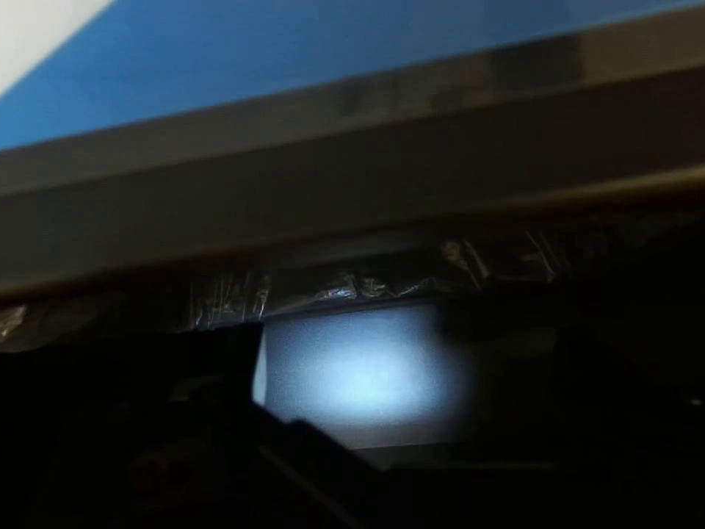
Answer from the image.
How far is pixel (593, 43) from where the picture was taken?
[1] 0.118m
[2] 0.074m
[2] 0.074m
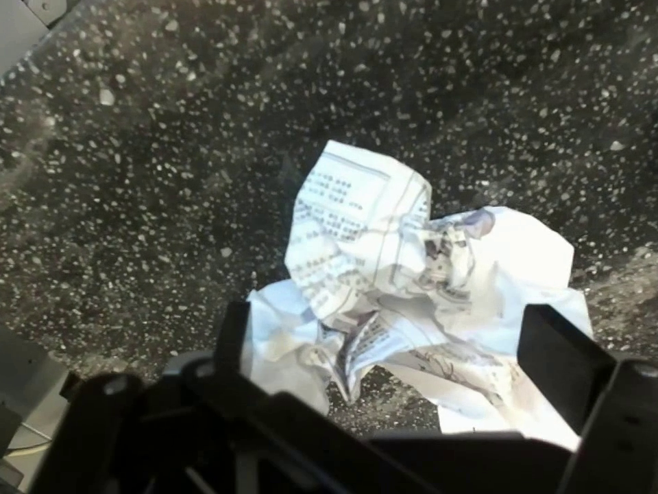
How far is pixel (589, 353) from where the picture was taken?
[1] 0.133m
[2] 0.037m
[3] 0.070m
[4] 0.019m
[1] 0.133m
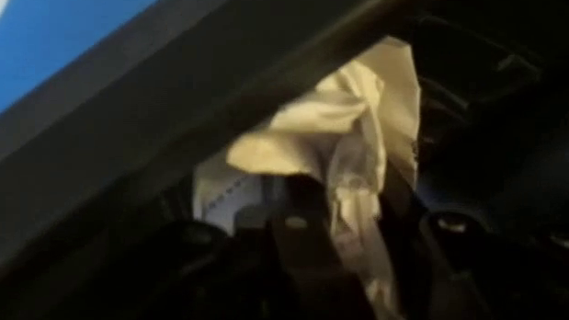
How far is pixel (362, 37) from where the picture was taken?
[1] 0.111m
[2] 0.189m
[1] 0.111m
